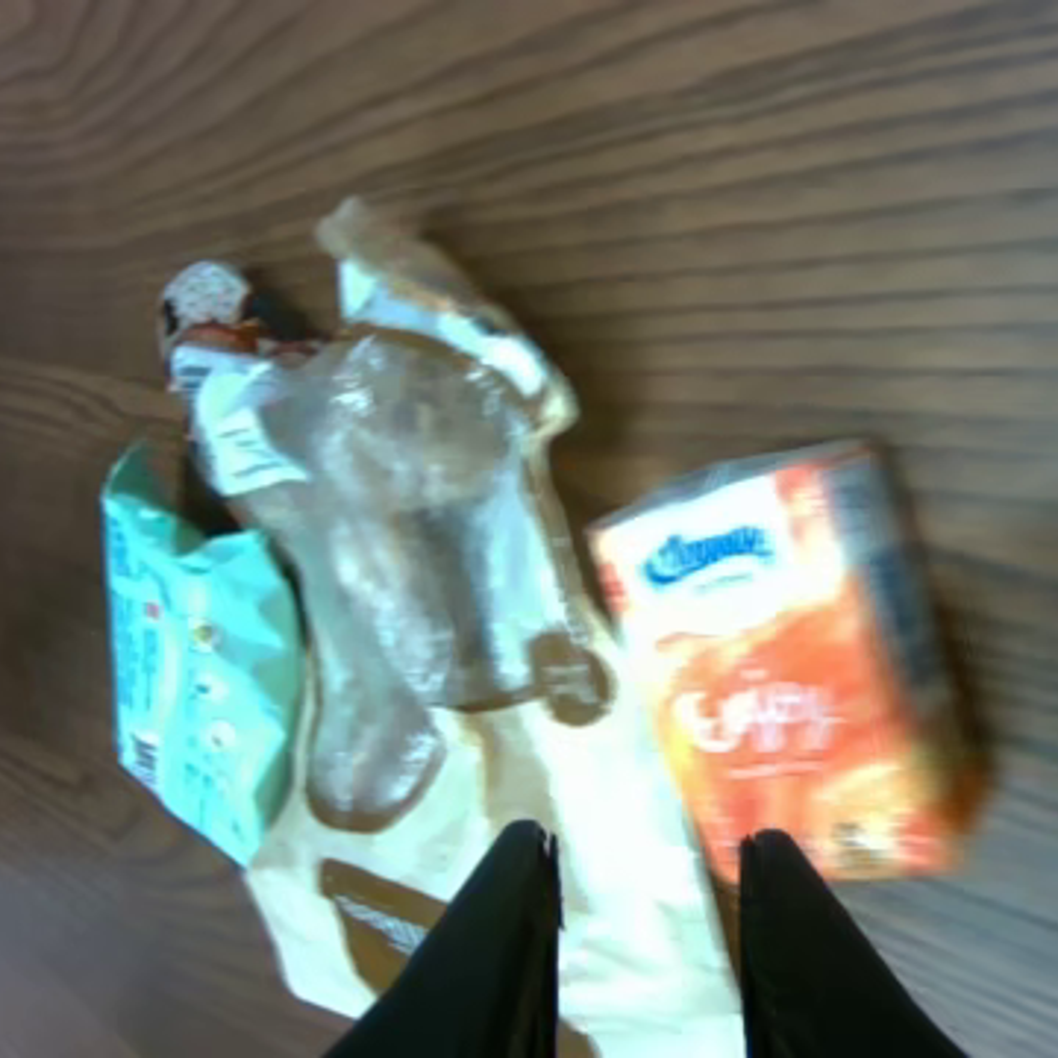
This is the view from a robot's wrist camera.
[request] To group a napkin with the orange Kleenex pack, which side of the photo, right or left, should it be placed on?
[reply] right
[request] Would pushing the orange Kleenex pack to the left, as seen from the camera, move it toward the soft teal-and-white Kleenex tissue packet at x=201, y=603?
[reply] yes
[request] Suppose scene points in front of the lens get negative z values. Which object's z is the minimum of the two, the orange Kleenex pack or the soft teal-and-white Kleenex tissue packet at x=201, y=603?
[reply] the soft teal-and-white Kleenex tissue packet
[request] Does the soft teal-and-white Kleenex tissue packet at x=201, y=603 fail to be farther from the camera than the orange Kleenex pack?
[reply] no
